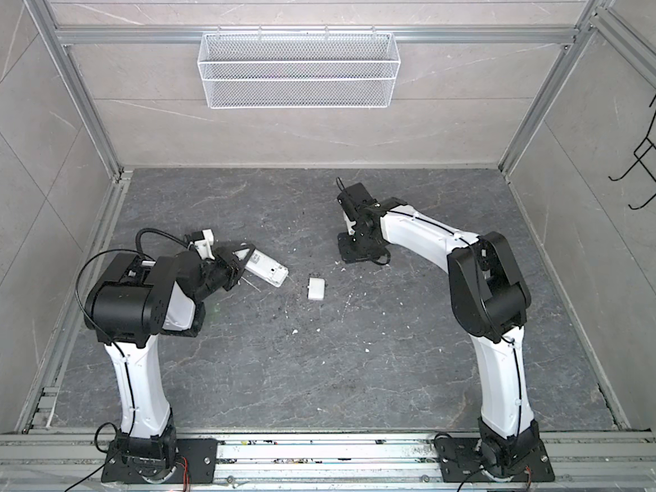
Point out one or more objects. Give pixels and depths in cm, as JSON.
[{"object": "white battery cover", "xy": [315, 290], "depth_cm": 97.0}, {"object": "aluminium front rail", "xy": [581, 461], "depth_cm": 76.4}, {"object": "white wire mesh basket", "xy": [280, 76], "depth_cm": 95.5}]
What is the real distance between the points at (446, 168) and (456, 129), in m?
0.131
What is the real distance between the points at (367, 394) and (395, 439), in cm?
9.1
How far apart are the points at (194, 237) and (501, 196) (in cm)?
85.9
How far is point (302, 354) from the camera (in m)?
0.878
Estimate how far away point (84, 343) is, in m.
0.896
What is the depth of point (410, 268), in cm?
101.6
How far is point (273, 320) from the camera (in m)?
0.927
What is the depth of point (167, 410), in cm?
67.3
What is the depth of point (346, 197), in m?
0.856
